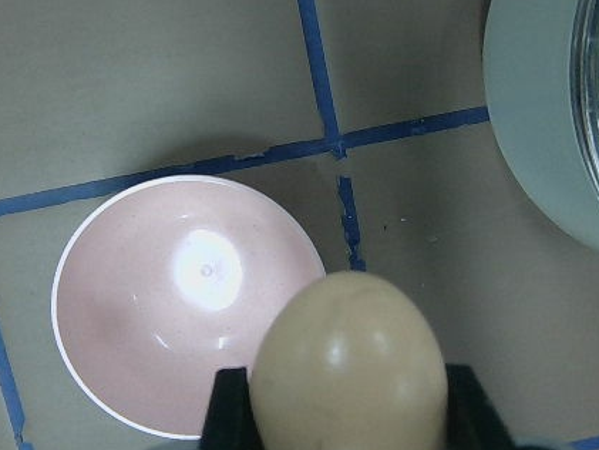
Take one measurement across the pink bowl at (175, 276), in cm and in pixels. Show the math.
Real size ≈ 14.1 cm
Edge pixels: (88, 395), (249, 188)
Size in the image = √((249 − 88)² + (395 − 188)²) = 262 px
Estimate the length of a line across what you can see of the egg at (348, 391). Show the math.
Real size ≈ 4.3 cm
Edge pixels: (251, 391), (447, 391)
Size in the image = 447 − 251 = 196 px
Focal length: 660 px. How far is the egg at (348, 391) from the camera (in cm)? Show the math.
Depth = focal length × real size ÷ size in the image = 660 × 4.3 ÷ 196 = 14.5 cm
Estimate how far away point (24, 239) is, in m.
0.410
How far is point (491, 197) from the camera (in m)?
0.413
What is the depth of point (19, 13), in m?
0.386
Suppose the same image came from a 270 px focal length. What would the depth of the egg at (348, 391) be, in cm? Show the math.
Depth = focal length × real size ÷ size in the image = 270 × 4.3 ÷ 196 = 5.9 cm
